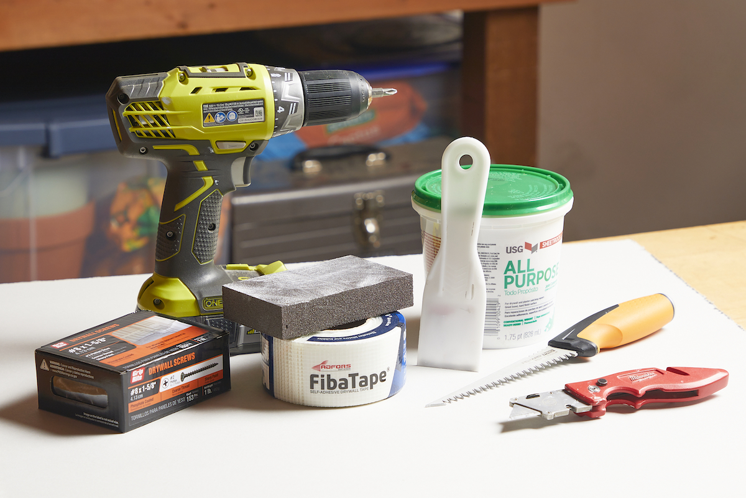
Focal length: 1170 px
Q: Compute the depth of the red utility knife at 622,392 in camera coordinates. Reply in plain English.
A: The depth is 75.9 cm.
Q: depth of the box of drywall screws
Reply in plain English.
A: 73.1 cm.
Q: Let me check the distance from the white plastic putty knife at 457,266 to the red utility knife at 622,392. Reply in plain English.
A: I get 13.8 cm.
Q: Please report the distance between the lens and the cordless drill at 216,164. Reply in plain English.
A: It's roughly 84.0 cm from the lens.
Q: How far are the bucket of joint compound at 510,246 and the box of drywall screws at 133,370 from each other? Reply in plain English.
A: That's roughly 26.9 cm.
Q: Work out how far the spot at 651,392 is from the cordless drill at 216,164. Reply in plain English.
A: It comes to 34.2 cm.
